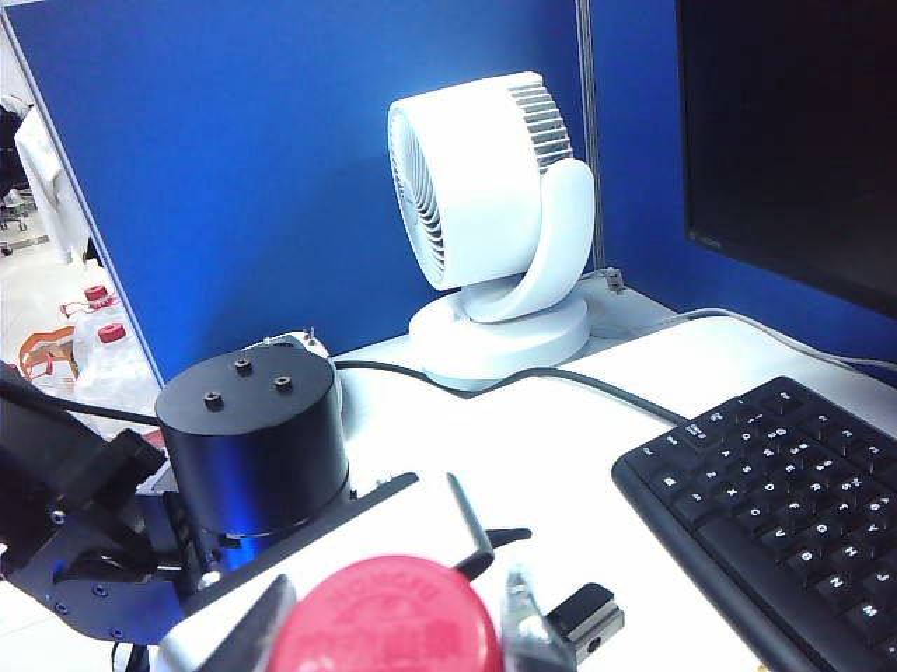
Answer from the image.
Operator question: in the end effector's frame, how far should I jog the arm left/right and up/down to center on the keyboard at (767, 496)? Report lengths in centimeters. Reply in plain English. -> Aligning the claw with the keyboard at (767, 496) in gripper coordinates takes 18.8 cm to the right and 19.7 cm down.
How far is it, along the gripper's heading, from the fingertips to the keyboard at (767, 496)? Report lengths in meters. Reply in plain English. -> The forward offset of the keyboard at (767, 496) from the gripper's fingertips along the approach axis is 0.214 m.
